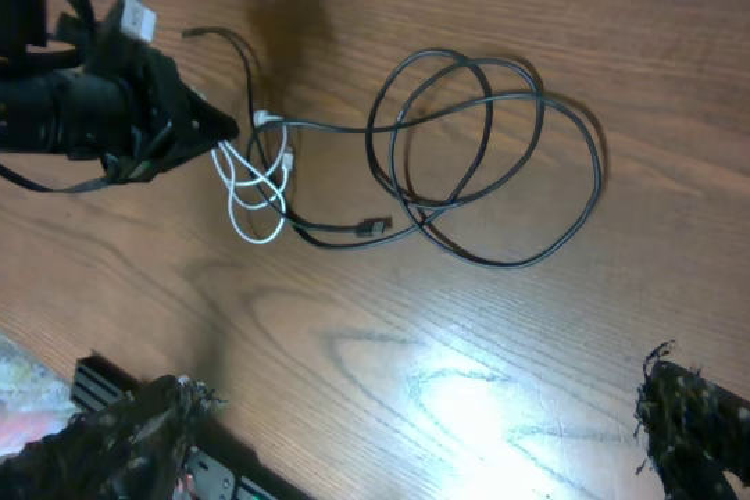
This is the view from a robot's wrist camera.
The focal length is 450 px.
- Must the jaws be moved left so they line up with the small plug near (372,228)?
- yep
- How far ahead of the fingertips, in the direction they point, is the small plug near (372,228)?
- The small plug near (372,228) is 32.0 centimeters ahead.
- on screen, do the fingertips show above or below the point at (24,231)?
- In the picture, the fingertips are below the point at (24,231).
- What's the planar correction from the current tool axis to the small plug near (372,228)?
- It's 3.1 centimeters to the left and 8.8 centimeters down in the gripper's frame.
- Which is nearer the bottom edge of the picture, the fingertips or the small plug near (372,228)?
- The fingertips are nearer the bottom of the picture than the small plug near (372,228).
